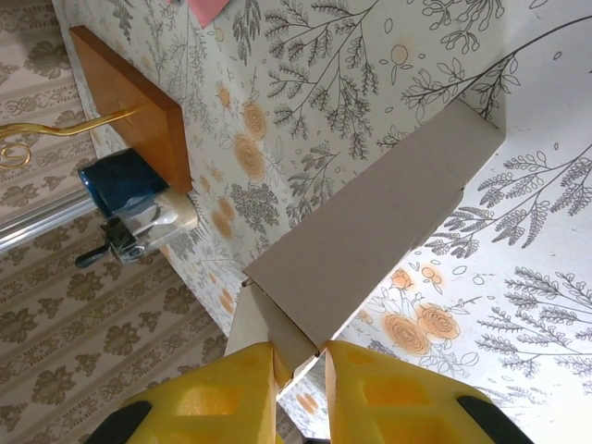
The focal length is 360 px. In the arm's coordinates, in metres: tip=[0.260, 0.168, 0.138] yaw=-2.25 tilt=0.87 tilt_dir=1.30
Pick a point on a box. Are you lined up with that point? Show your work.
Box: pixel (370, 231)
Spot straight below the gripper: (303, 359)
Gap right in the picture: about -0.012 m, after correcting for the viewing angle (in raw pixels, the point is right of the landing spot)
Gap up in the picture: about 0.011 m
Picture right, in the arm's axes = (cos(yaw), sin(yaw)) = (cos(-2.25), sin(-2.25)) = (-0.628, -0.778)
Picture up, in the arm's axes = (-sin(yaw), cos(yaw)) = (0.778, -0.628)
Move = gap right * picture right + gap up * picture up = -0.012 * (-0.628, -0.778) + 0.011 * (0.778, -0.628) = (0.016, 0.002) m
New position = tip + move = (0.260, 0.168) + (0.016, 0.002) = (0.276, 0.170) m
Length of the move = sqrt(0.016^2 + 0.002^2) = 0.016 m
Lined up (within 0.02 m)? 0.016 < 0.02, so yes
